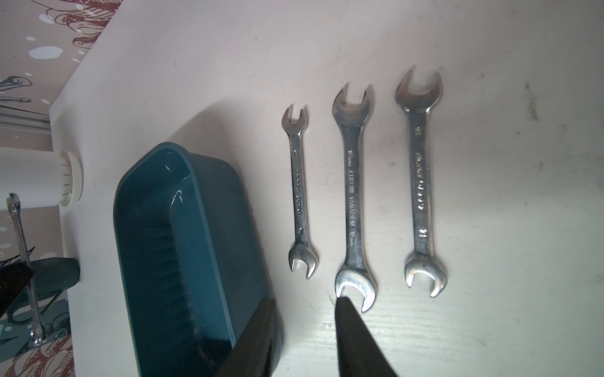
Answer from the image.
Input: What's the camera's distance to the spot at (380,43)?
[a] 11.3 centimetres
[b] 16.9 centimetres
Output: b
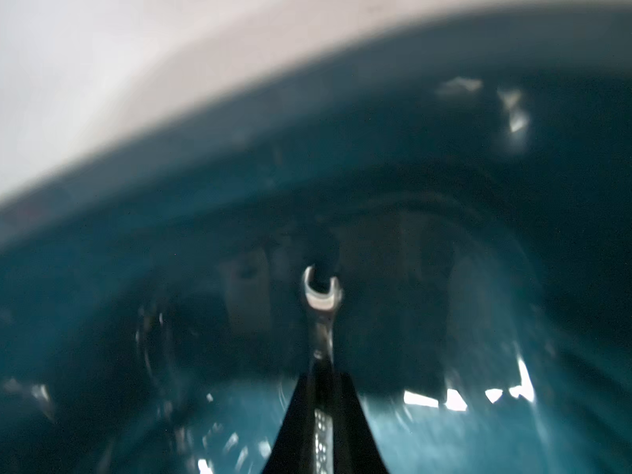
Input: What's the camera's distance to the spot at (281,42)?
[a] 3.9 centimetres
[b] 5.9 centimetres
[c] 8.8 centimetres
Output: c
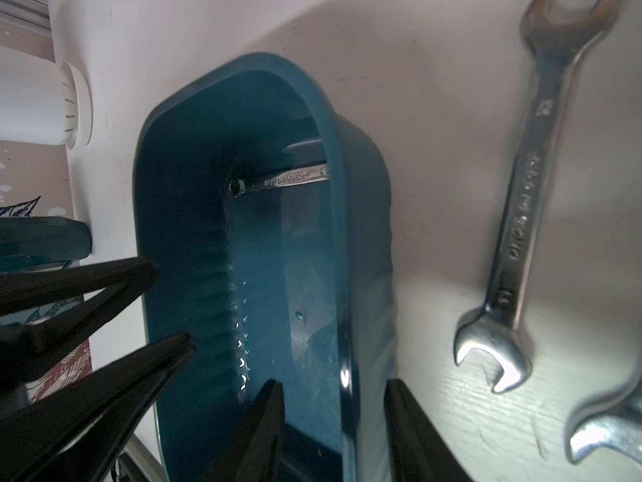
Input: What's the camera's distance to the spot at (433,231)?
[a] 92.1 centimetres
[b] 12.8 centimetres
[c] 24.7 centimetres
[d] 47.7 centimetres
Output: b
